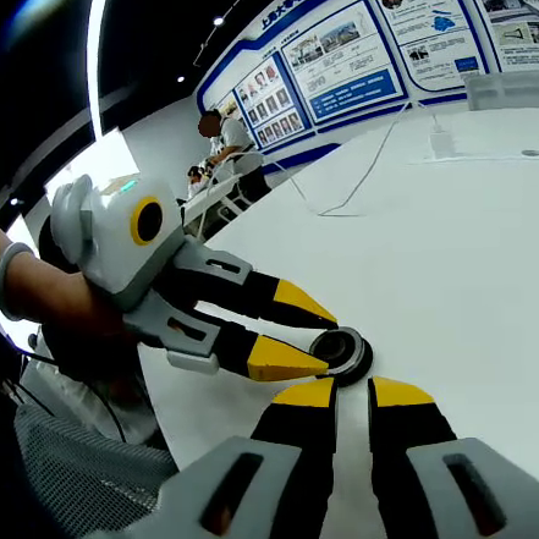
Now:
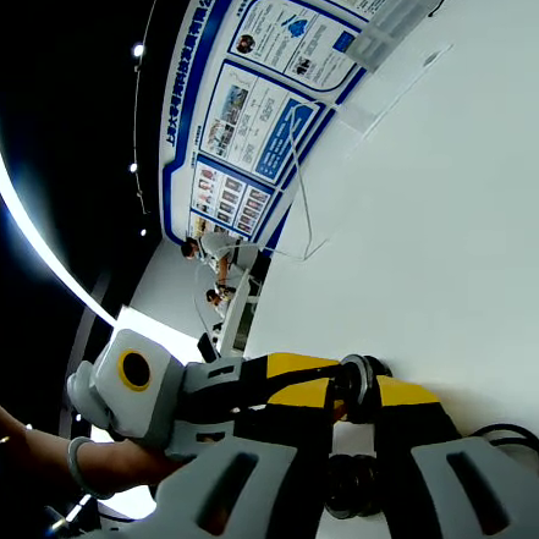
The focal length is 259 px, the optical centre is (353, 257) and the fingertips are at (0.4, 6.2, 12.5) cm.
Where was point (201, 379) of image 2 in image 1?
[196, 260]
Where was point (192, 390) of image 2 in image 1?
[182, 266]
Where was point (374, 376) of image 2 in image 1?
[365, 359]
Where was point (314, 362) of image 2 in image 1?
[318, 309]
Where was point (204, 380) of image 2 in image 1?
[200, 264]
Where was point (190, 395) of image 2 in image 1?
[177, 270]
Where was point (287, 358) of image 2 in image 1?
[296, 292]
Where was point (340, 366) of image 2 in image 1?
[338, 330]
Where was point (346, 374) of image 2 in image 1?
[340, 341]
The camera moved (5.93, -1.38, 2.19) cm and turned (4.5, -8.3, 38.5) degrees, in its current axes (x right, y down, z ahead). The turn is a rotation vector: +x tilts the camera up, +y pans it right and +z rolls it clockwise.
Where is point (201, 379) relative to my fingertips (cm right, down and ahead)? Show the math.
In image 1: (196, 260)
Lens distortion: too large to triangulate
Depth by eye ≈ 14.7 cm
Right of the camera ≈ -10.9 cm
Down from the camera ≈ 8.8 cm
From the fingertips = (right, down, depth) - fingertips = (-10.9, 8.8, 14.7) - (0.4, 6.2, 12.5) = (-11.3, 2.6, 2.2) cm
If I closed now, would that point be between the fingertips? no
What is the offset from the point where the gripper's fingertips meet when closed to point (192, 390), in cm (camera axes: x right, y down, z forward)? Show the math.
In image 1: (182, 266)
Lens distortion: too large to triangulate
Depth by eye ≈ 13.7 cm
Right of the camera ≈ -11.2 cm
Down from the camera ≈ 9.3 cm
From the fingertips = (right, down, depth) - fingertips = (-11.2, 9.3, 13.7) - (0.4, 6.2, 12.5) = (-11.6, 3.1, 1.2) cm
If I closed now, would that point be between the fingertips? no
